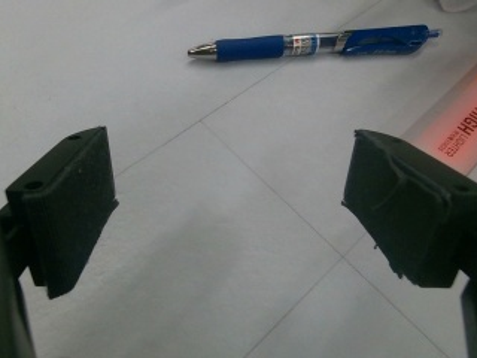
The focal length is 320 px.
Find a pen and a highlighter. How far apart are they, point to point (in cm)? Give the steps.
Pen: at (400, 41), depth ≈ 18.5 cm
Highlighter: at (462, 133), depth ≈ 14.5 cm
Offset across the image ≈ 5.9 cm
Depth offset = 18.5 - 14.5 = 4.0 cm
Total distance = sqrt(offset across the image^2 + depth offset^2) = sqrt(5.9^2 + 4.0^2) = 7.1 cm
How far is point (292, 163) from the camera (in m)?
0.15
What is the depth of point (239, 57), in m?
0.18
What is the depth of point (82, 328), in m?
0.12
